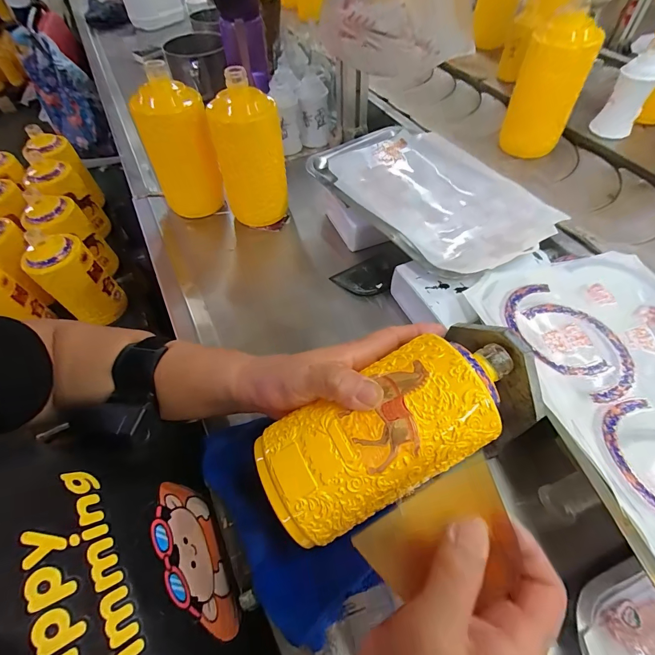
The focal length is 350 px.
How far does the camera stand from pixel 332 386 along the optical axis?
0.227 metres

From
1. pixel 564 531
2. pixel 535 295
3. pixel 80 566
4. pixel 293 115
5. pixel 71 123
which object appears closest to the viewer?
pixel 80 566

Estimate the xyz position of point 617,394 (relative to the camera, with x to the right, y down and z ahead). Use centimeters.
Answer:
(26.1, 6.1, 31.9)

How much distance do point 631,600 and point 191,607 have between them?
1.055 ft

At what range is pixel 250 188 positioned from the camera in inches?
20.35

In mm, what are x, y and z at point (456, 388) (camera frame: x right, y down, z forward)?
(81, 38, 223)

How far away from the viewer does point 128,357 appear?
30.1 centimetres

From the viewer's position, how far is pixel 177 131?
44.2 centimetres

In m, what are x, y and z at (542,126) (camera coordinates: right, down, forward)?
(0.328, -0.307, 0.541)

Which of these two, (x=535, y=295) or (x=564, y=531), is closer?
(x=564, y=531)

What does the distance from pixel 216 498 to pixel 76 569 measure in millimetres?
114

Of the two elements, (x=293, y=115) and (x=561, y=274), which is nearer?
(x=561, y=274)

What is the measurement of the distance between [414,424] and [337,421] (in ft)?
0.158

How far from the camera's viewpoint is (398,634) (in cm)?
16.7

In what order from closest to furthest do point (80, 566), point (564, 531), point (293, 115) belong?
point (80, 566)
point (564, 531)
point (293, 115)

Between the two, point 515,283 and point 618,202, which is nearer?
point 515,283

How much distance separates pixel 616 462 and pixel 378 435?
20.4 centimetres

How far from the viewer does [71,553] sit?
191mm

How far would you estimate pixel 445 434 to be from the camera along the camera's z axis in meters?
0.221

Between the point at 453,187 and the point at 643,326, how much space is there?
27.8 centimetres

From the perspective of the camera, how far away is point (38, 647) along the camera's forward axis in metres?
0.161

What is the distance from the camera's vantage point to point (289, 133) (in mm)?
630

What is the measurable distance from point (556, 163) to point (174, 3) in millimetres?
1143
